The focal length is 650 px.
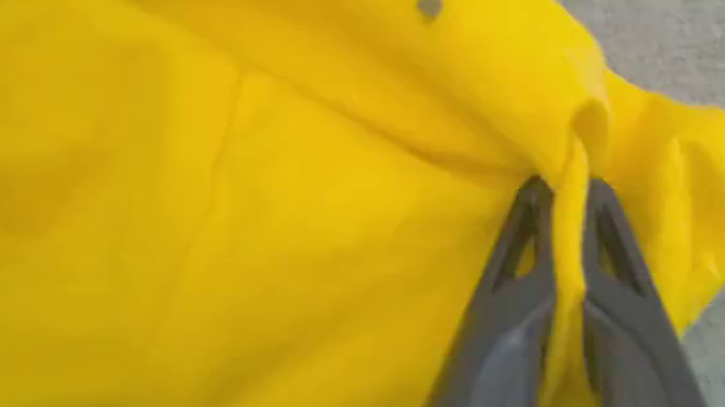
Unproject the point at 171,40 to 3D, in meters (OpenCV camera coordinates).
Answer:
(-0.033, -0.030, 0.127)

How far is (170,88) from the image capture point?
0.125 metres

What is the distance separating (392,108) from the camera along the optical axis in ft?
0.379

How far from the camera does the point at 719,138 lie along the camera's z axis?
94 mm

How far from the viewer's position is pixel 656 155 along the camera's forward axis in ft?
0.326

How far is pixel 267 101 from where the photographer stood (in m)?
0.123

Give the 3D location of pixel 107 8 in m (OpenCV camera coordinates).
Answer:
(-0.045, -0.036, 0.130)

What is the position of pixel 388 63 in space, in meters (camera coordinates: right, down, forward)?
(0.004, -0.024, 0.113)

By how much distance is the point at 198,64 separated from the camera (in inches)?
4.96

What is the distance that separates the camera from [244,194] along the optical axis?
0.116m

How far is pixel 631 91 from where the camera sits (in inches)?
4.13

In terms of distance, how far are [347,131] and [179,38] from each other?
36 millimetres

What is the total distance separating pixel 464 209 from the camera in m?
0.107
